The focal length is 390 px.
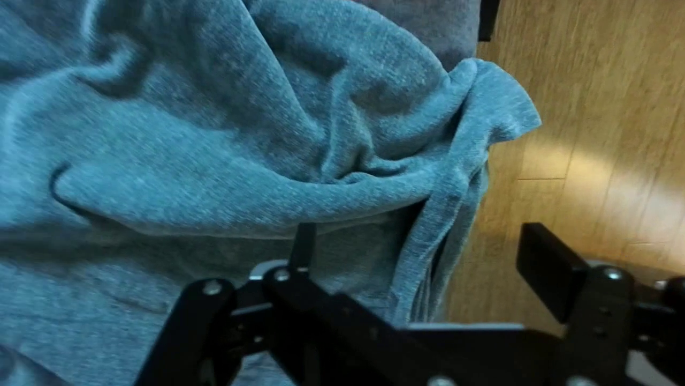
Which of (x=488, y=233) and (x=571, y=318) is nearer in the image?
(x=571, y=318)

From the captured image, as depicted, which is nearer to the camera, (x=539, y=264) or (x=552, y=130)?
(x=539, y=264)

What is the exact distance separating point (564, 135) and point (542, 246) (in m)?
0.973

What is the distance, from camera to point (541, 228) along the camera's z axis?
0.150 m

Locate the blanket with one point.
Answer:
(187, 177)

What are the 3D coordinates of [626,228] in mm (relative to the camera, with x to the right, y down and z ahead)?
(769, 92, 1072)

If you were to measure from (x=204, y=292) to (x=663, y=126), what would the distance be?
119.2cm

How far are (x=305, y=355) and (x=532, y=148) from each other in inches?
40.31

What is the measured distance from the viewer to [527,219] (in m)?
1.062

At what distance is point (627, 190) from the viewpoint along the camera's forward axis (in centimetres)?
102.7

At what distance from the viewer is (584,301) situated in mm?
96

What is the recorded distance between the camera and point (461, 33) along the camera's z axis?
430 millimetres

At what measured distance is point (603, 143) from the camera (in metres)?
0.982

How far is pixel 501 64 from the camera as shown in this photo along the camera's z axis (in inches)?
35.59

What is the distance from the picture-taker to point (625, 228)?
1.071 m

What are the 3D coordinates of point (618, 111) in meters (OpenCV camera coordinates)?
(0.661, -0.201, 0.950)

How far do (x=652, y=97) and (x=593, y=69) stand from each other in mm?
162

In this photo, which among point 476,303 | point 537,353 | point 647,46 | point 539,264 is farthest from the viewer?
point 476,303
